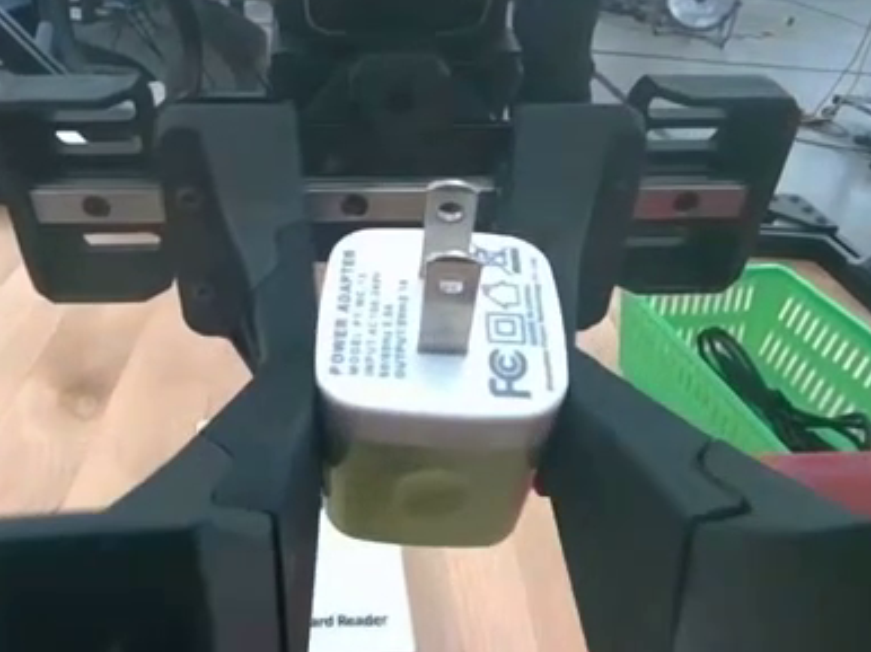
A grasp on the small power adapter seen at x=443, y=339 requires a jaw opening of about 1.2 inches.
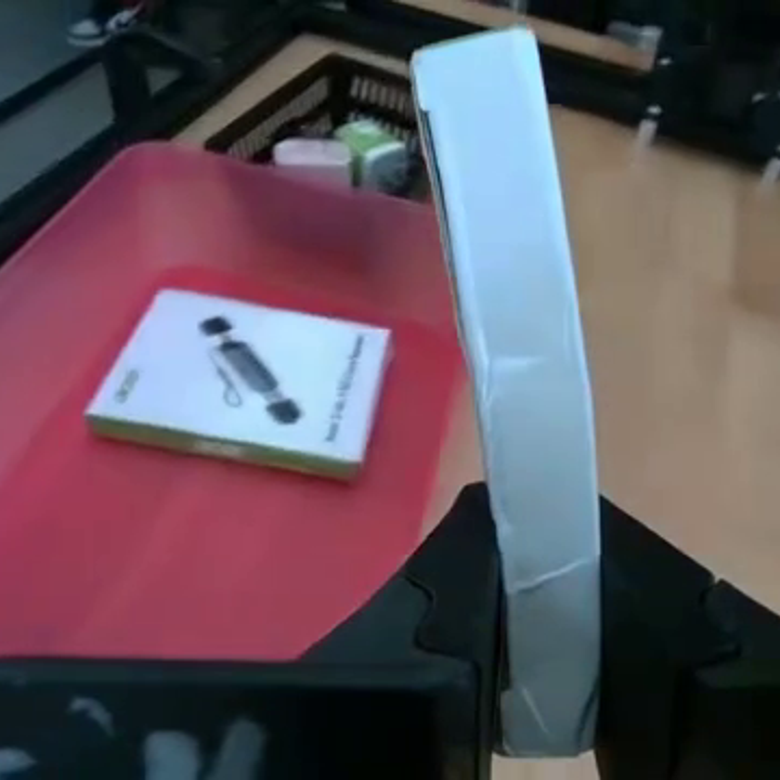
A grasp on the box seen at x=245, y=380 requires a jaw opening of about 4.7 inches.
